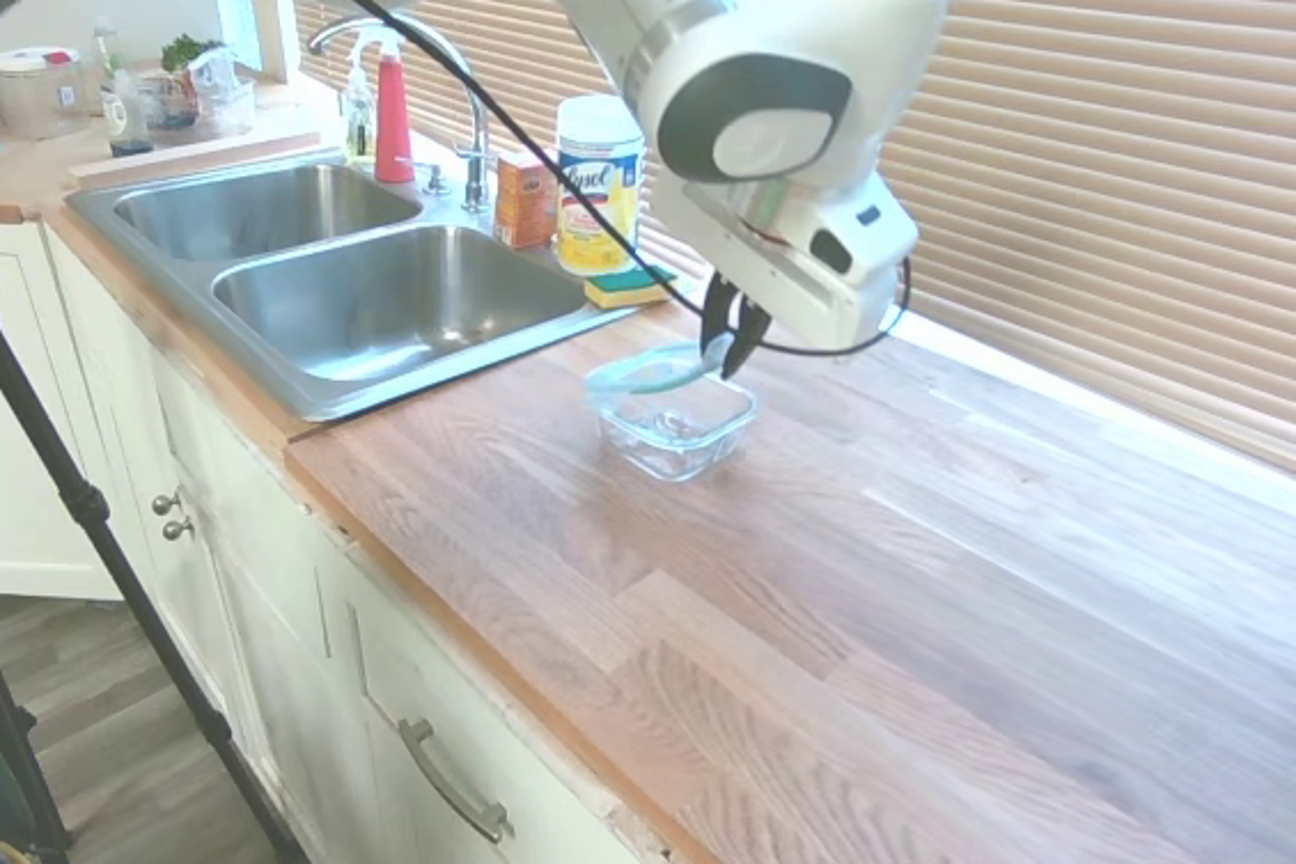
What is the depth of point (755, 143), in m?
0.483
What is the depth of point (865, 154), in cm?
54.0
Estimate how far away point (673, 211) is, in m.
0.687
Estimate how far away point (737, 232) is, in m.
0.645
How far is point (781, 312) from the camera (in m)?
0.646
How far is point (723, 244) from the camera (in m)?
0.661
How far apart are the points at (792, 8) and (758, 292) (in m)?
0.227
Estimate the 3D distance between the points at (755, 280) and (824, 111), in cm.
18.7
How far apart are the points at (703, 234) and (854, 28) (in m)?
0.220
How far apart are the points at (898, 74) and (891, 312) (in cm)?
16.0
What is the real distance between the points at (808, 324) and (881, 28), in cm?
21.3
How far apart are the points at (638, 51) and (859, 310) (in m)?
0.217
